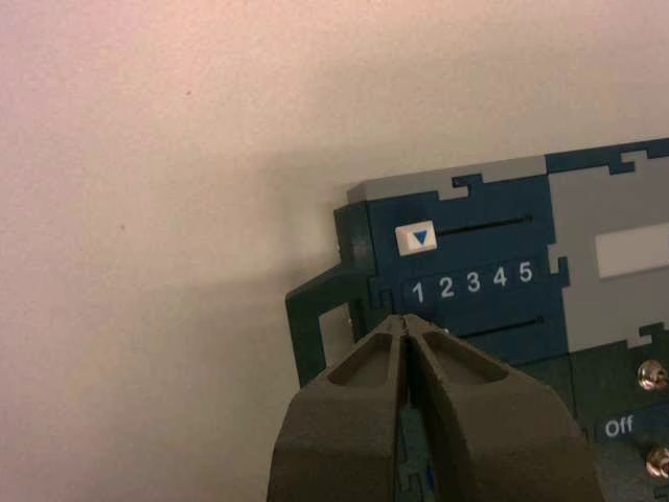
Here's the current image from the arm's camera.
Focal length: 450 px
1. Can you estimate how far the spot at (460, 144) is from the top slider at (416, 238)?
approx. 127 millimetres
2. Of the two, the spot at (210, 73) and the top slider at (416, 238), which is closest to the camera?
the top slider at (416, 238)
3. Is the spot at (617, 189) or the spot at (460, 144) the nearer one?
the spot at (617, 189)
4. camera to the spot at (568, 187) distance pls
approx. 234 millimetres
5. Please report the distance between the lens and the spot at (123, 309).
approx. 303 millimetres
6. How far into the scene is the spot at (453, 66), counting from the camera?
approx. 313 millimetres
